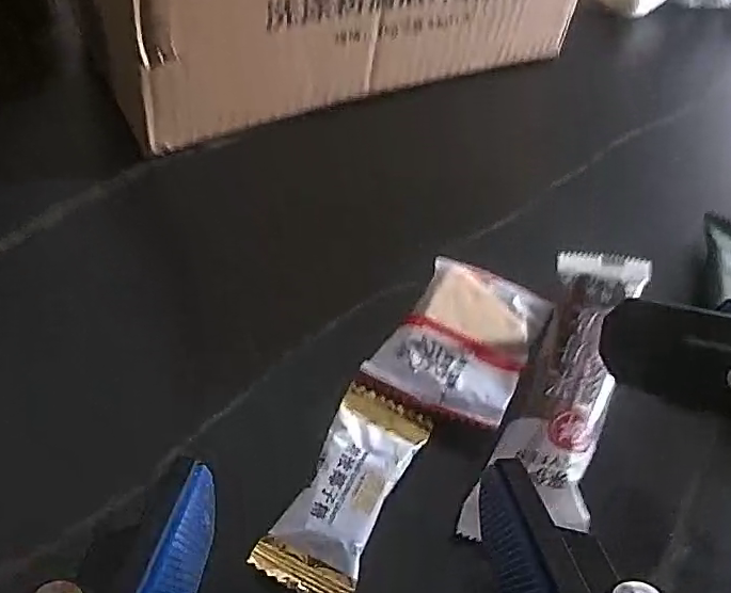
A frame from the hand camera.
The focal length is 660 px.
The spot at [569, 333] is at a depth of 0.20 meters.
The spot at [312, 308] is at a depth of 0.21 meters.
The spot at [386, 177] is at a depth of 0.26 meters.
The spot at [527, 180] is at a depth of 0.27 meters.
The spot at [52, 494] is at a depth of 0.16 meters.
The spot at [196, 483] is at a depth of 0.11 meters.
